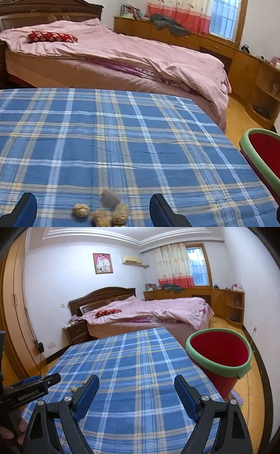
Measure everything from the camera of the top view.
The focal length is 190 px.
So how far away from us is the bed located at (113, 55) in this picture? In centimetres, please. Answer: Roughly 118.0 centimetres from the viewpoint.
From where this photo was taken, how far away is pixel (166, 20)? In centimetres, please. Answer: I'd say 319.9 centimetres.
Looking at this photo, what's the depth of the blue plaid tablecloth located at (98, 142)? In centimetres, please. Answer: Approximately 30.7 centimetres.
